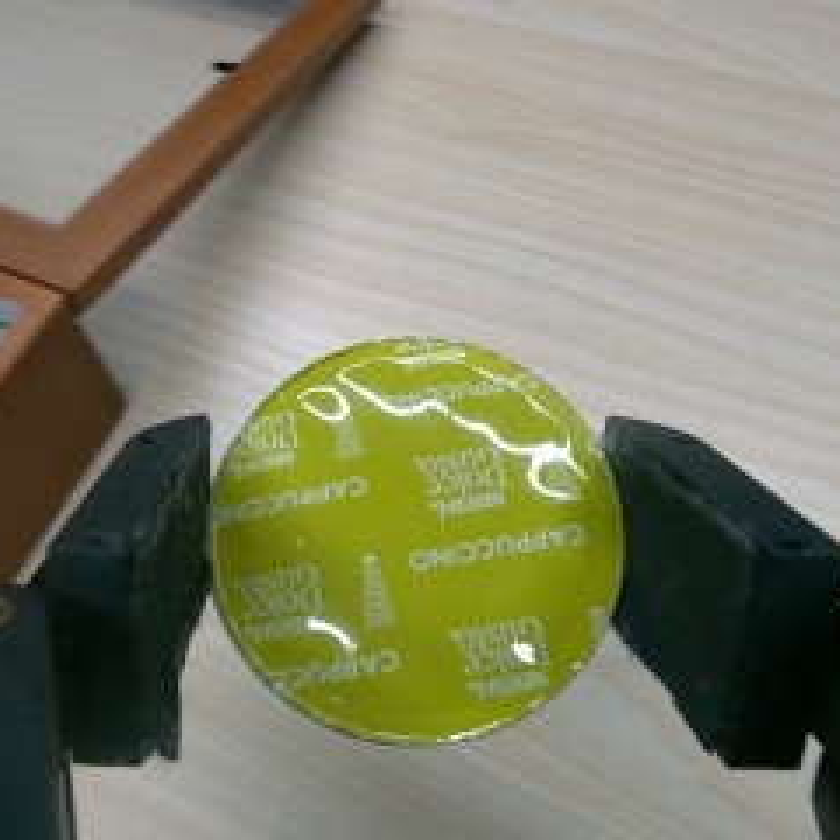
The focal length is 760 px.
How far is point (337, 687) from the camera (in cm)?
8.6
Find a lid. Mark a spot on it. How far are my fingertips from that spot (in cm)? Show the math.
Where the fingertips would meet: pixel (398, 463), depth ≈ 11.2 cm
Lid: pixel (418, 516), depth ≈ 8.8 cm
Ahead = object depth - fingertip depth = 8.8 - 11.2 = -2.4 cm
Right of the fingertips ≈ 0.0 cm
Down from the fingertips ≈ 0.5 cm
Distance = √(ahead² + right² + down²) = √((-2.4)² + 0.0² + 0.5²) = 2.5 cm
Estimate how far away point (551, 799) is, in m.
0.165
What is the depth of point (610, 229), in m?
0.242
